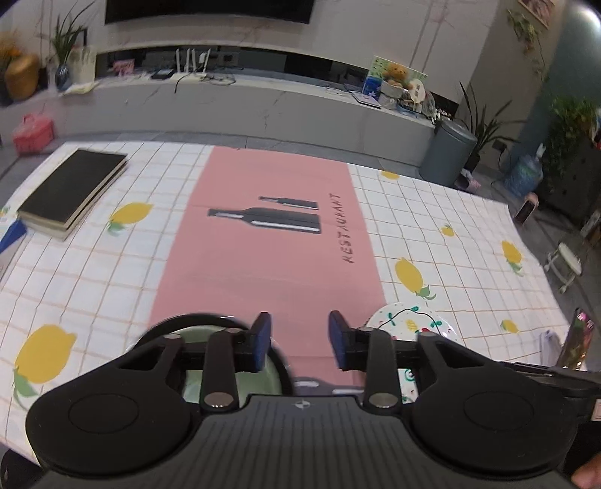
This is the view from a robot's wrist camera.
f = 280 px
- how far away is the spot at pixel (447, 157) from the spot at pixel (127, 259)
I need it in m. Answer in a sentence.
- The distance of the spot at pixel (127, 259) from the spot at pixel (447, 157) is about 1.61 m.
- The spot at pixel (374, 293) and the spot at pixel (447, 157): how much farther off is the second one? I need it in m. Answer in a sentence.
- The difference in camera distance, the spot at pixel (447, 157) minus the spot at pixel (374, 293), is 1.03 m.
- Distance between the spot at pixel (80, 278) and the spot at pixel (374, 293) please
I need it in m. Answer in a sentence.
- The direct distance between the spot at pixel (80, 278) and the spot at pixel (374, 293) works out to 0.39 m.
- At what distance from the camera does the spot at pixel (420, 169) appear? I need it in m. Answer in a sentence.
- The spot at pixel (420, 169) appears at a camera distance of 1.60 m.
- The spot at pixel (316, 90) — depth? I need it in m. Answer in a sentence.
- From where the picture was taken, the spot at pixel (316, 90) is about 1.37 m away.
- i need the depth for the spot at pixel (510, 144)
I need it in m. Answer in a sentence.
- The spot at pixel (510, 144) sits 1.78 m from the camera.
